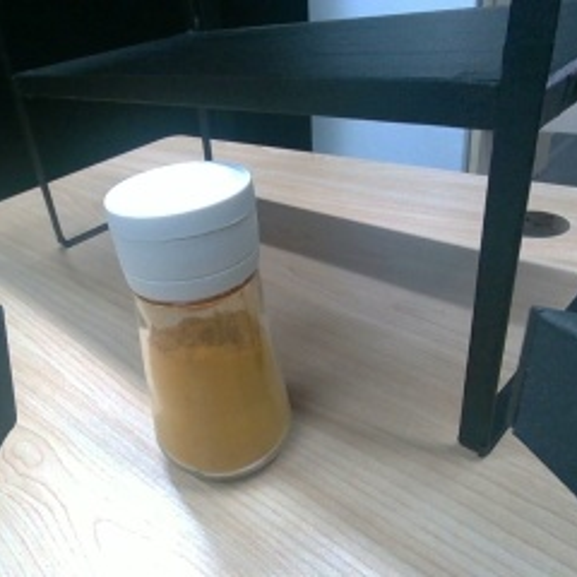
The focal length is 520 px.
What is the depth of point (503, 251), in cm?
21.5
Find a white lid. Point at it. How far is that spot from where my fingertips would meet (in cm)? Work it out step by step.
Where the fingertips would meet: pixel (254, 319), depth ~ 11.2 cm
White lid: pixel (181, 210), depth ~ 21.7 cm
Ahead = object depth - fingertip depth = 21.7 - 11.2 = 10.5 cm
Right of the fingertips ~ -2.2 cm
Down from the fingertips ~ -3.9 cm
Distance = sqrt(ahead**2 + right**2 + down**2) = sqrt(10.5**2 + (-2.2)**2 + (-3.9)**2) = 11.4 cm
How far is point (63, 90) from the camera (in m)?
0.445
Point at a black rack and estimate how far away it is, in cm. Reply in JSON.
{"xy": [489, 68], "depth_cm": 21.1}
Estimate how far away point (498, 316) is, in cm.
22.9
